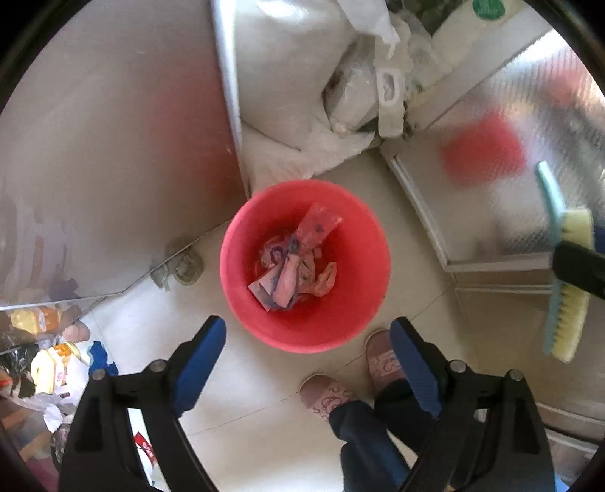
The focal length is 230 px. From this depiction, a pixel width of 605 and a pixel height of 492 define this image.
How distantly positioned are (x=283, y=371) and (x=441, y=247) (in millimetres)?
503

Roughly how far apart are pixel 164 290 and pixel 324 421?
0.549 meters

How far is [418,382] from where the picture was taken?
7.4cm

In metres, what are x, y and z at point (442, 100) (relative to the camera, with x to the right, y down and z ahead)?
(0.238, -0.266, 0.284)

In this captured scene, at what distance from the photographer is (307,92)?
0.275 metres

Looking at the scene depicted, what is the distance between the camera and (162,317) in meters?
0.472

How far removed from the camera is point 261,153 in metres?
0.369

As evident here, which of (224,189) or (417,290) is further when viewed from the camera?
(417,290)

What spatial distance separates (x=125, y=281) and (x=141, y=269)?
4.9 centimetres

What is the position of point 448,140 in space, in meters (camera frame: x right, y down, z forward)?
(0.267, -0.210, 0.332)

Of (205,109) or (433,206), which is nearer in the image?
(205,109)

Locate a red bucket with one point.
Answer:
[304,265]

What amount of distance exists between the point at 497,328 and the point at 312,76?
654mm

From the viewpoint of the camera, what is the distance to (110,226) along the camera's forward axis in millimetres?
186

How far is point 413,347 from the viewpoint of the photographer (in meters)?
0.083

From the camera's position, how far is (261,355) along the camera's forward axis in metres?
0.508

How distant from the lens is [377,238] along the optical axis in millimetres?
311

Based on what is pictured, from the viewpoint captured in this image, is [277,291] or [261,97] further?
[277,291]
